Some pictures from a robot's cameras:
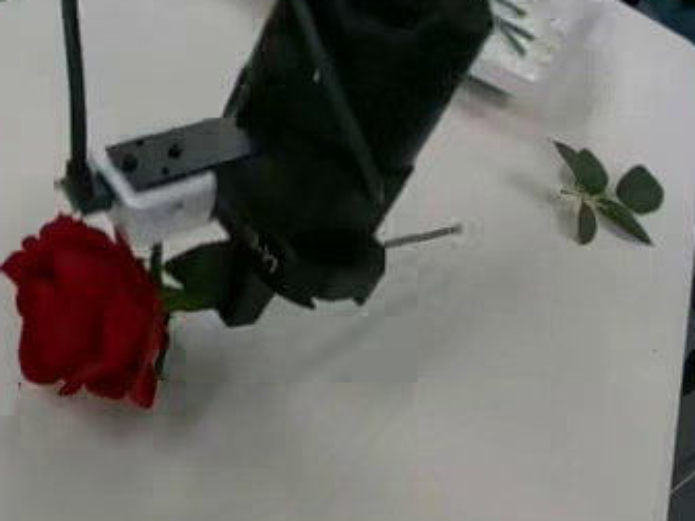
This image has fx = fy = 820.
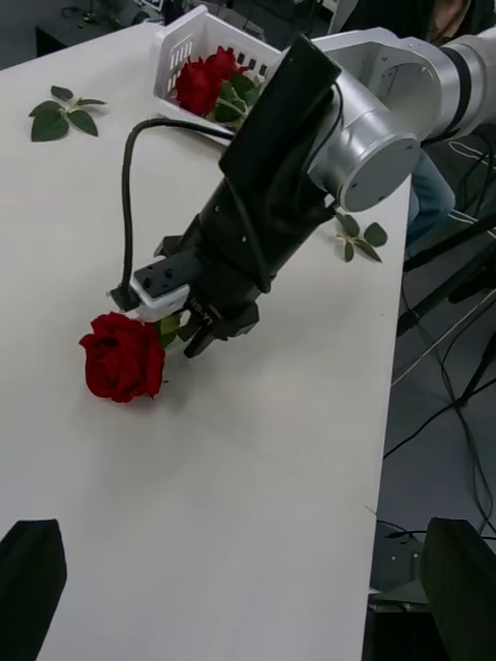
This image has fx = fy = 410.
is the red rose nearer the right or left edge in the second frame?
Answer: Left
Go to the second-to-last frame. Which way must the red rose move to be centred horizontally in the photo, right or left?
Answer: Right
